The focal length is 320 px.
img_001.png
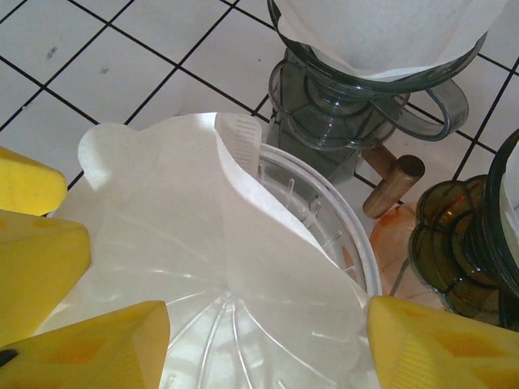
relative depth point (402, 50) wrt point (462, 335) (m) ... 0.116
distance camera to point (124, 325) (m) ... 0.074
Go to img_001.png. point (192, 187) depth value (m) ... 0.114
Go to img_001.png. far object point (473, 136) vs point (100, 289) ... point (473, 136)
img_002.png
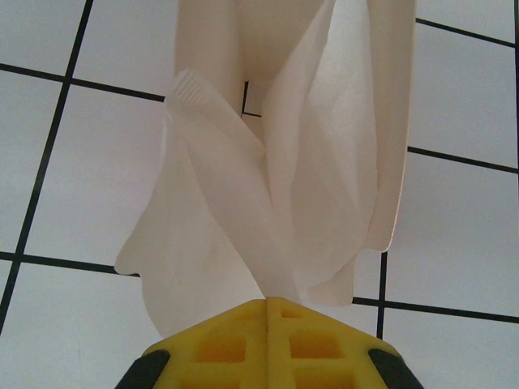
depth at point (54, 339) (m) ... 0.157
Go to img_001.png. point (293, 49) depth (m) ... 0.140
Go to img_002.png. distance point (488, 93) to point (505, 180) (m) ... 0.065
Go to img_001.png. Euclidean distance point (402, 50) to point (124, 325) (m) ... 0.198
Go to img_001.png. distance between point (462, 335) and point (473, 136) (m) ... 0.317
